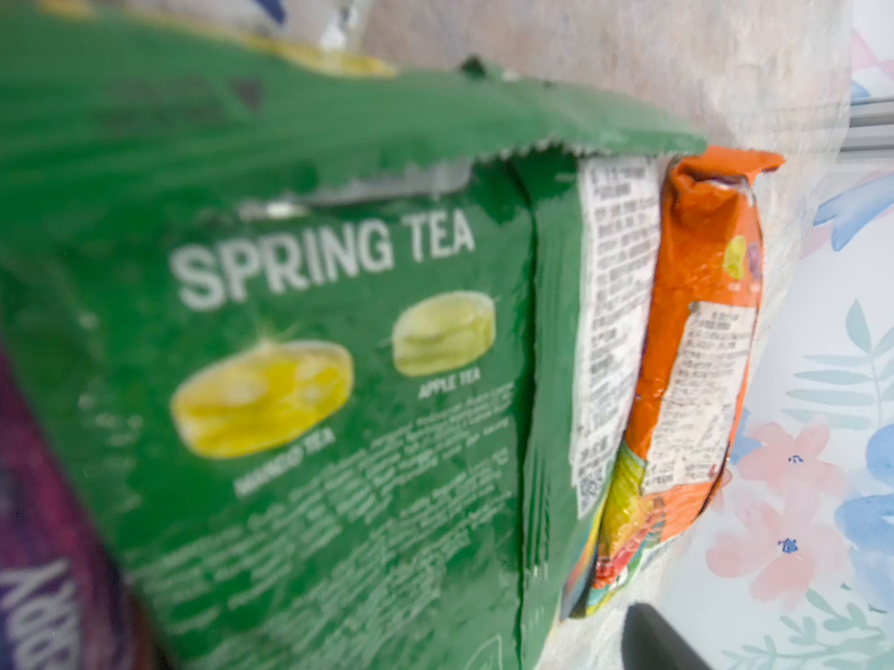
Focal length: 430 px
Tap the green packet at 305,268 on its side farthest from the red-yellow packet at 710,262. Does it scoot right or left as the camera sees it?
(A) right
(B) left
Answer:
A
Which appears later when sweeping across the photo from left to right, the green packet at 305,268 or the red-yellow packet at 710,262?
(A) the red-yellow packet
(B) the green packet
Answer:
A
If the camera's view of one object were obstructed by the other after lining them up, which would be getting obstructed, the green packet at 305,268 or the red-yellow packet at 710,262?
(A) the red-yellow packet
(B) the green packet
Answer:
A
